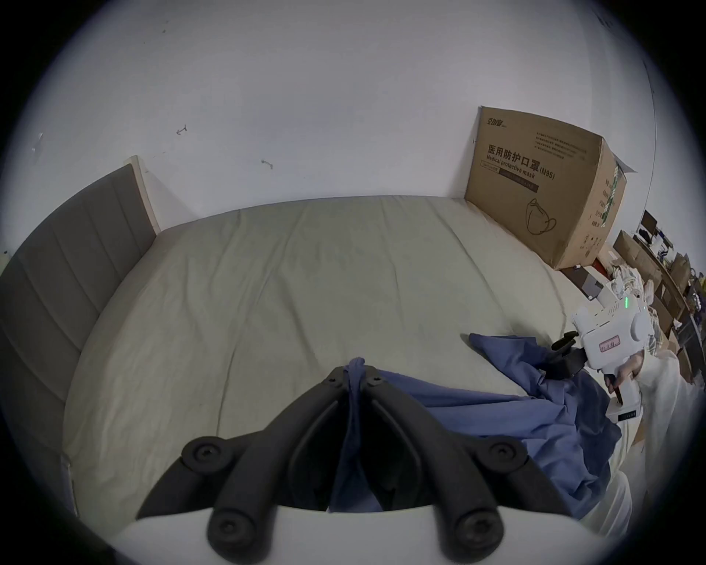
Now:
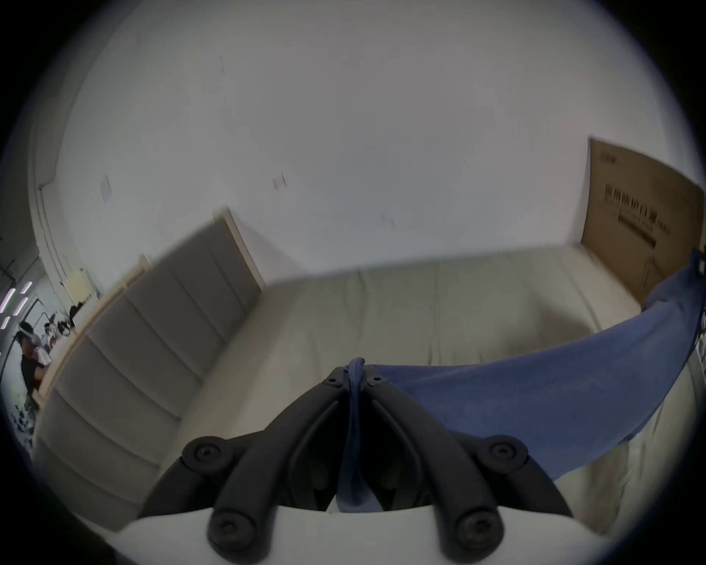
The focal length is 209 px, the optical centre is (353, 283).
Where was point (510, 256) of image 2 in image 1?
[381, 197]
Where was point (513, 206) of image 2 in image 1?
[387, 155]
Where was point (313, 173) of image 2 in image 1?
[209, 123]
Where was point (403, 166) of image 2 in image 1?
[285, 116]
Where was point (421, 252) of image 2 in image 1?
[297, 193]
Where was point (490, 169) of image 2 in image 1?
[365, 121]
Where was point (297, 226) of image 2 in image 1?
[190, 171]
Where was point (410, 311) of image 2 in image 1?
[272, 230]
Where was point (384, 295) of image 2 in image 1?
[254, 222]
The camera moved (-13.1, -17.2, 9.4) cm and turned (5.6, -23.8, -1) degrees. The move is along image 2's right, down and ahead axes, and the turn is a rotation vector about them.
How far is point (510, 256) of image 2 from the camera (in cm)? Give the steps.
In image 1: (381, 197)
Lens distortion: too large to triangulate
Depth ≈ 60.6 cm
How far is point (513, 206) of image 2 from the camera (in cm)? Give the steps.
In image 1: (387, 155)
Lens distortion: too large to triangulate
Depth ≈ 57.8 cm
